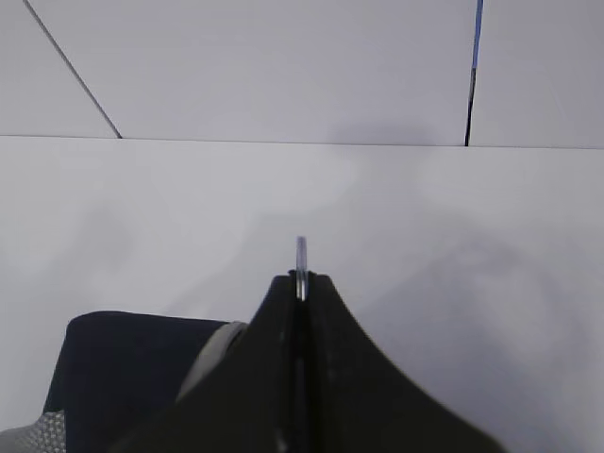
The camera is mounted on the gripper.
> what depth is pixel (130, 86) at
50 centimetres
> Taking depth into account, what's the distance between pixel (3, 413) and pixel (65, 188)?
25 centimetres
> How far away does pixel (14, 125) sit from the point where this was shot?
61 centimetres
> Am I right that pixel (3, 413) is closer to the camera than pixel (130, 273), or not? Answer yes or no.
Yes
